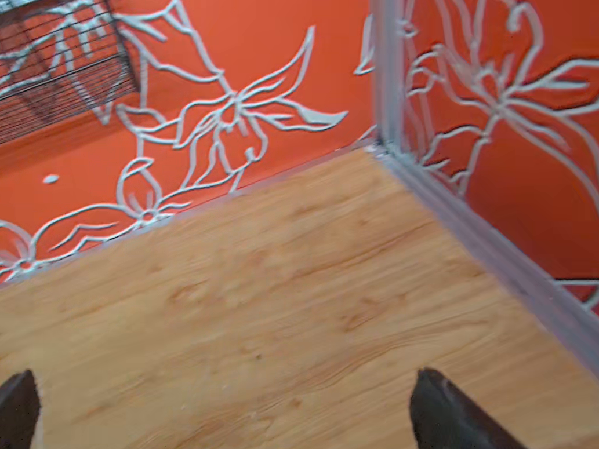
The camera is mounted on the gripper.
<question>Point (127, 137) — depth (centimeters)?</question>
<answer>57.2cm</answer>
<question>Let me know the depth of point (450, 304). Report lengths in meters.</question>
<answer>0.493m</answer>
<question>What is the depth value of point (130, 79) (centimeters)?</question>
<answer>51.2cm</answer>
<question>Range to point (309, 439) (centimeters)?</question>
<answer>41.3cm</answer>
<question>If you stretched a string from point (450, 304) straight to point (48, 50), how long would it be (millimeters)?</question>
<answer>577mm</answer>
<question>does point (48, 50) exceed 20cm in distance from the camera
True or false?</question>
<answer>true</answer>
